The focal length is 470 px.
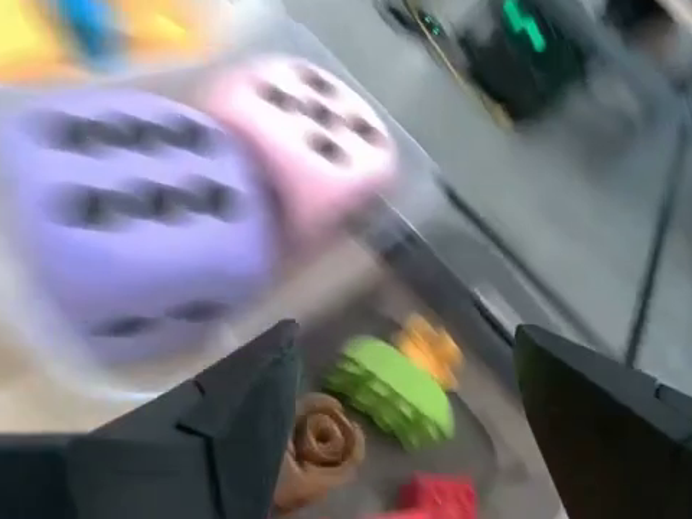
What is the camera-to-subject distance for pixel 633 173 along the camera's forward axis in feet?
9.74

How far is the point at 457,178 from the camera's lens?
79.11 inches

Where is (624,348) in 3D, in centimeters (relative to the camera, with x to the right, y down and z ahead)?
(117.0, 37.2, 191.4)

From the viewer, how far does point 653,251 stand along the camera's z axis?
8.280ft

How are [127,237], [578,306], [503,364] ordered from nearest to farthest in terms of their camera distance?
[127,237] → [503,364] → [578,306]

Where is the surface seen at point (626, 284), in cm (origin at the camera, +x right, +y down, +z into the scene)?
(134.9, 12.1, 219.7)

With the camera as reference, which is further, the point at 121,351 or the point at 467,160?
the point at 467,160

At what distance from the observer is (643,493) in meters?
0.06

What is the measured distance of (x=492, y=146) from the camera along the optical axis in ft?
7.53

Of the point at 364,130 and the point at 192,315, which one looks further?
the point at 364,130

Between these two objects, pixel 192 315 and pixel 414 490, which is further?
pixel 414 490

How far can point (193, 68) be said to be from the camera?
0.25 meters

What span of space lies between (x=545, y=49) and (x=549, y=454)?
2.77 metres

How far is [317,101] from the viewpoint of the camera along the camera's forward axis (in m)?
0.23

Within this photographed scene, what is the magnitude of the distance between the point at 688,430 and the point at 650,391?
11mm

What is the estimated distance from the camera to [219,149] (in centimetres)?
18.2

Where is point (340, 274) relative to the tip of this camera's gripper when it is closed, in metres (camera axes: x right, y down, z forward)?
(-0.017, -0.013, 0.079)

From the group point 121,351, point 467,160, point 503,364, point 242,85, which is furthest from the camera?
point 467,160

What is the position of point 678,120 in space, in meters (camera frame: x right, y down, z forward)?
(1.856, -0.778, 2.534)

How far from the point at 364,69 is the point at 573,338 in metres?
1.45

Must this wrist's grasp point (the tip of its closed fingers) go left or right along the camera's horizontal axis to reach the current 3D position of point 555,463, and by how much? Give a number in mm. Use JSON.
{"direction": "right", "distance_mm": 24}

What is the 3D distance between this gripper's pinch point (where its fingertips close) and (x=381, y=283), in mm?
186

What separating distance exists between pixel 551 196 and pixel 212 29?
229.9 cm

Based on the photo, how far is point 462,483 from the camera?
226mm

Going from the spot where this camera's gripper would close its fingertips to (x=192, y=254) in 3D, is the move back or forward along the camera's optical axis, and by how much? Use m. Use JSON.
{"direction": "forward", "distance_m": 0.048}

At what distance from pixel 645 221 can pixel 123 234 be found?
3135 millimetres

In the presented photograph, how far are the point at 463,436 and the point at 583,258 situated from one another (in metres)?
2.13
